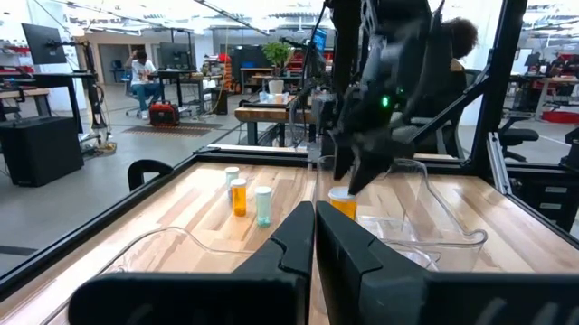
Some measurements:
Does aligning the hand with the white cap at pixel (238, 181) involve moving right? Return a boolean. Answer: false
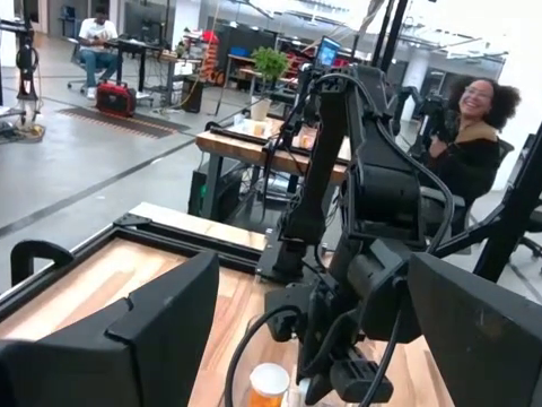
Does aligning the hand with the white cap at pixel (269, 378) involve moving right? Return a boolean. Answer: false
